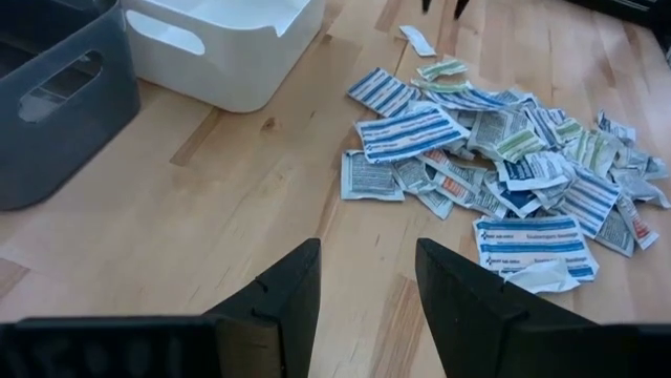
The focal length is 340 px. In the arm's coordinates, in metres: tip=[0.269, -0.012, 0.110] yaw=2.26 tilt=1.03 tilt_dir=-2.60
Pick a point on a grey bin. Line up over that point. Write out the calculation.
Grey bin: at (47, 37)
Going straight down, the gripper lands at: (316, 337)
Gap right in the picture ≈ -0.215 m
Gap up in the picture ≈ 0.197 m
Picture right, in the arm's axes = (cos(yaw), sin(yaw)) = (cos(2.26), sin(2.26)) = (-0.636, 0.772)
Picture up, in the arm's axes = (-sin(yaw), cos(yaw)) = (-0.772, -0.636)
Move = gap right × picture right + gap up × picture up = -0.215 × (-0.636, 0.772) + 0.197 × (-0.772, -0.636) = (-0.015, -0.291) m
Target = tip + move = (0.269, -0.012) + (-0.015, -0.291) = (0.254, -0.303) m
Length of the move = √((-0.015)² + (-0.291)²) = 0.291 m
Lined up already (within 0.02 m)? 0.291 ≥ 0.02, so no
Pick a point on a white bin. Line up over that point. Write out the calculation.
White bin: at (217, 47)
Going straight down, the gripper lands at: (316, 337)
Gap right in the picture ≈ -0.082 m
Gap up in the picture ≈ 0.163 m
Picture right, in the arm's axes = (cos(yaw), sin(yaw)) = (cos(2.26), sin(2.26)) = (-0.636, 0.772)
Picture up, in the arm's axes = (-sin(yaw), cos(yaw)) = (-0.772, -0.636)
Move = gap right × picture right + gap up × picture up = -0.082 × (-0.636, 0.772) + 0.163 × (-0.772, -0.636) = (-0.074, -0.167) m
Target = tip + move = (0.269, -0.012) + (-0.074, -0.167) = (0.195, -0.179) m
Length of the move = √((-0.074)² + (-0.167)²) = 0.183 m
Lined up already (within 0.02 m)? 0.183 ≥ 0.02, so no
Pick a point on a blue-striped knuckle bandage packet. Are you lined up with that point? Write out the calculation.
Blue-striped knuckle bandage packet: at (381, 90)
Going straight down, the gripper lands at: (316, 337)
Gap right in the picture ≈ 0.054 m
Gap up in the picture ≈ 0.225 m
Picture right, in the arm's axes = (cos(yaw), sin(yaw)) = (cos(2.26), sin(2.26)) = (-0.636, 0.772)
Picture up, in the arm's axes = (-sin(yaw), cos(yaw)) = (-0.772, -0.636)
Move = gap right × picture right + gap up × picture up = 0.054 × (-0.636, 0.772) + 0.225 × (-0.772, -0.636) = (-0.208, -0.101) m
Target = tip + move = (0.269, -0.012) + (-0.208, -0.101) = (0.061, -0.113) m
Length of the move = √((-0.208)² + (-0.101)²) = 0.231 m
Lined up (within 0.02 m)? 0.231 ≥ 0.02, so no
